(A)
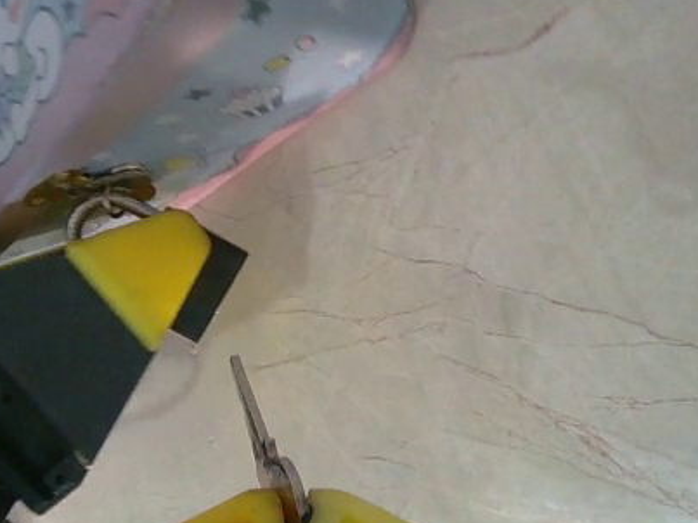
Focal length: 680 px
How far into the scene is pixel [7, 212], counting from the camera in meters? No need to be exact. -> Around 0.18 metres.
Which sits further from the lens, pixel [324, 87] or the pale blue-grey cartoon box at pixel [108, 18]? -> Pixel [324, 87].
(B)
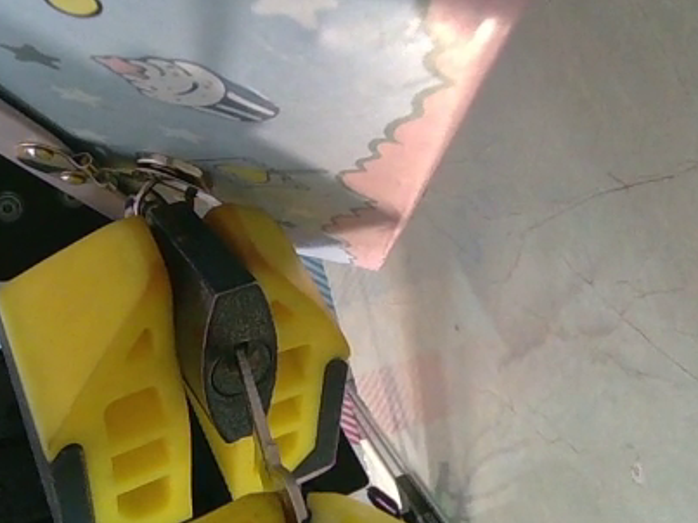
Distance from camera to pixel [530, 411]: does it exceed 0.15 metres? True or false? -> True.
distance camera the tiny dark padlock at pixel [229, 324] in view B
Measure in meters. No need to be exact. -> Around 0.10 metres.
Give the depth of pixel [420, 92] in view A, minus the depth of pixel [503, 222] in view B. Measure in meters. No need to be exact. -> -0.08 metres.
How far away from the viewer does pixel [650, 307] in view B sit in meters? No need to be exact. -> Around 0.18 metres.
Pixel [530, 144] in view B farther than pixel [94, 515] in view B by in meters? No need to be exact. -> Around 0.10 metres.
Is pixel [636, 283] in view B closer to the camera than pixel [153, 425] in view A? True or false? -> True.
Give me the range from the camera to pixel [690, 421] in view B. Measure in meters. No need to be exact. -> Around 0.18 metres.
